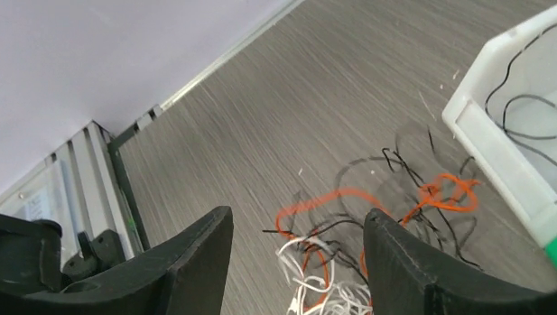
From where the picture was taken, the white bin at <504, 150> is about 9.7 inches away.
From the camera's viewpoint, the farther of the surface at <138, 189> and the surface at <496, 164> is the surface at <138, 189>.
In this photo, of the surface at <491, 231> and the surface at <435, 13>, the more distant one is the surface at <435, 13>.
